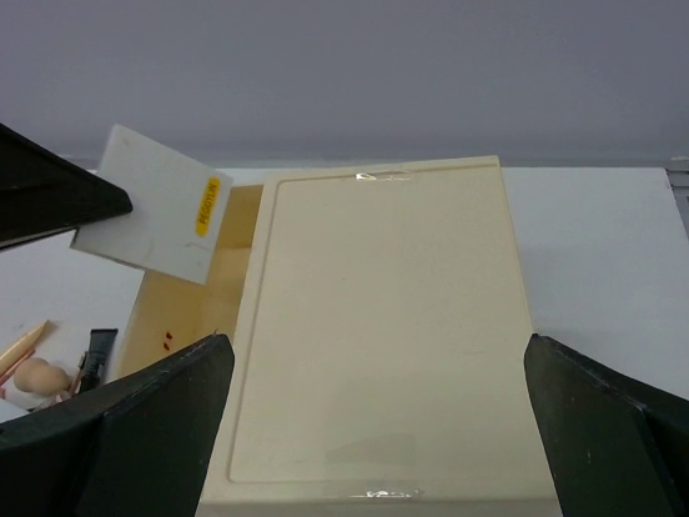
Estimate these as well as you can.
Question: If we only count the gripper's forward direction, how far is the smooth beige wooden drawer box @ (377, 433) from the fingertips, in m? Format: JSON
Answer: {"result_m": 0.018}

